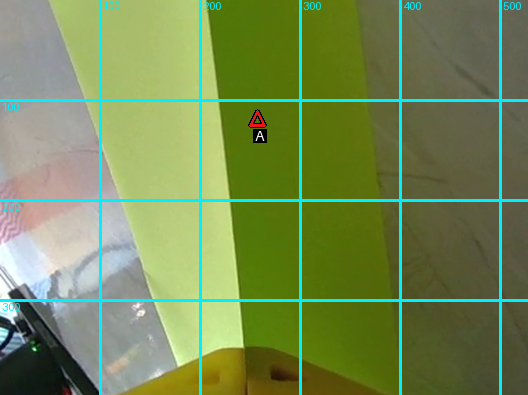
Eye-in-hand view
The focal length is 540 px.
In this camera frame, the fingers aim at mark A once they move up.
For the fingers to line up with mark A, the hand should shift 1 mm to the right.
